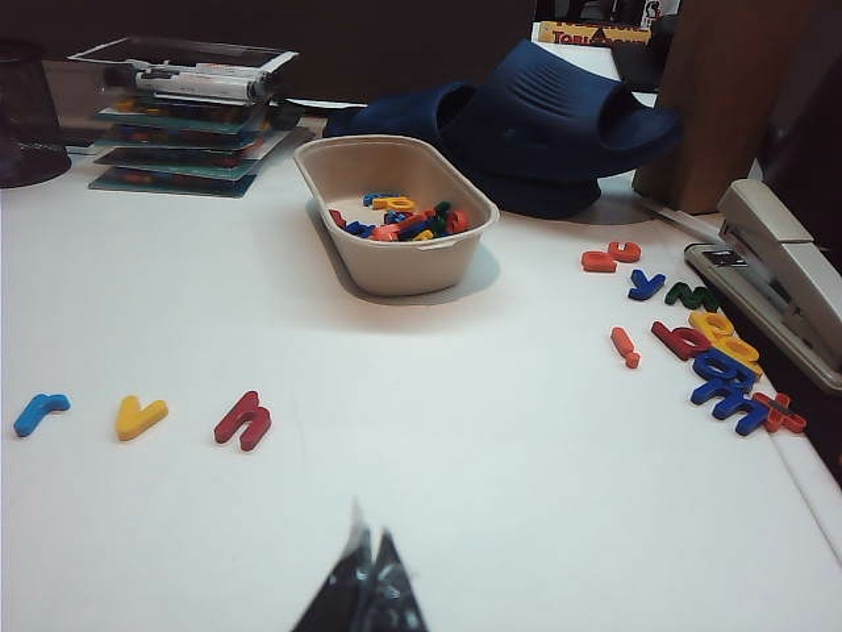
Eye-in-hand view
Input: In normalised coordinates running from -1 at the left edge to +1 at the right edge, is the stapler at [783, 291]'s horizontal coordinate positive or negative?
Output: Positive
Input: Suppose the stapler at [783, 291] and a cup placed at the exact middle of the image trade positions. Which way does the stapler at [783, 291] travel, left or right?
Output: Left
